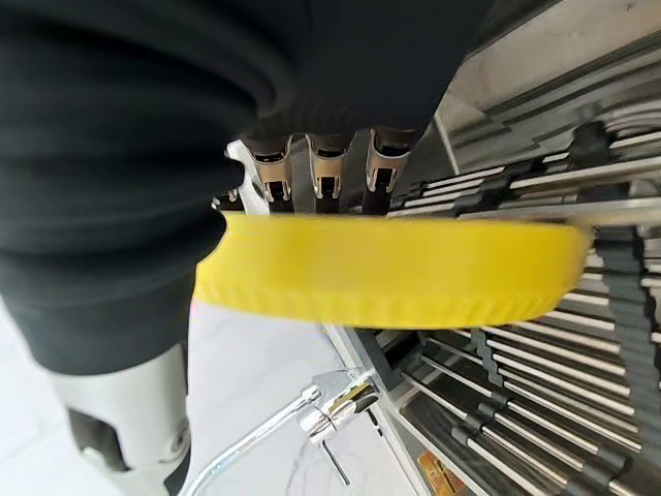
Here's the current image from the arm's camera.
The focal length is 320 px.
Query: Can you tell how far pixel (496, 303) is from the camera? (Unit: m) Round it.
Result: The camera is 0.12 m from pixel (496, 303).
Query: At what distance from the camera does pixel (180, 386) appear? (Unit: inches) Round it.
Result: Close to 3 in.
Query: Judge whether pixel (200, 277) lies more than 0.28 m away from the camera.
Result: no
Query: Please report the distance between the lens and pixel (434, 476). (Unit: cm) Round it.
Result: That's 47 cm.
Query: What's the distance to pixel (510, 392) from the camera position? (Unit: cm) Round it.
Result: 30 cm or so.
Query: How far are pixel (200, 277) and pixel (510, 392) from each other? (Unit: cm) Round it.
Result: I get 30 cm.
